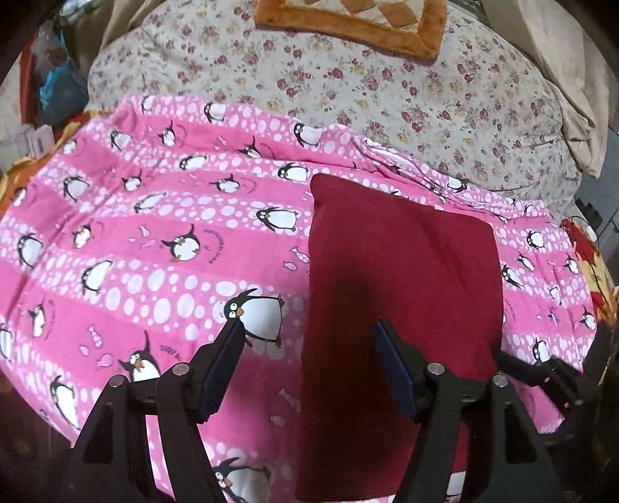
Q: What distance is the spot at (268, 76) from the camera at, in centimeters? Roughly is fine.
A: 37 centimeters
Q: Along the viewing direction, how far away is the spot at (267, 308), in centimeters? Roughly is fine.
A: 20 centimeters
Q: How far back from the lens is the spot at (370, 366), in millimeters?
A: 128 millimeters
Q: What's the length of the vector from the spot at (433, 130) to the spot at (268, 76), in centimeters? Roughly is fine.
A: 36 centimeters
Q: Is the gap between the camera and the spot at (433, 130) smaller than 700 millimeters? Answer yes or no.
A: yes
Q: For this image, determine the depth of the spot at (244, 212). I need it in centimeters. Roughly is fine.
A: 29 centimeters
